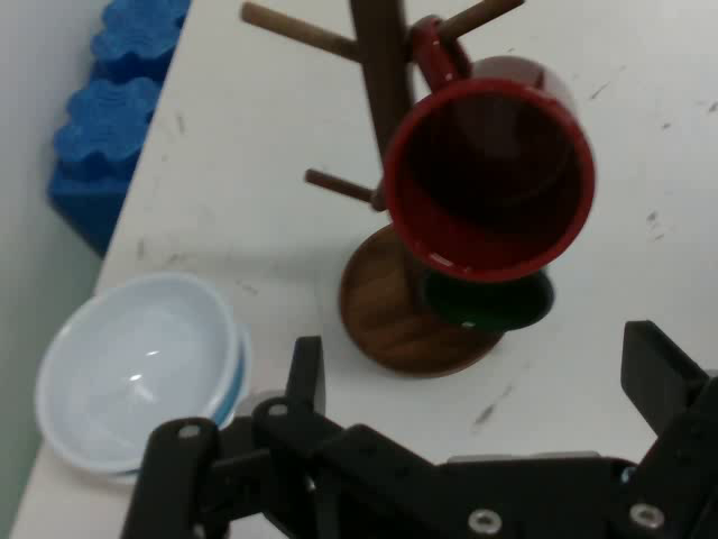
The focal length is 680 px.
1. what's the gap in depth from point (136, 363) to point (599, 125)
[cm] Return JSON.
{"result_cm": 9.3}
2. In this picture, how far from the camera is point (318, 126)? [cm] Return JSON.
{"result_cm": 64.7}
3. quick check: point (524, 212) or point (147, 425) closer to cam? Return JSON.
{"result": "point (524, 212)"}
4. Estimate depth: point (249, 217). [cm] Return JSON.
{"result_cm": 60.5}
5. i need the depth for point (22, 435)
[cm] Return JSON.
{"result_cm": 67.7}
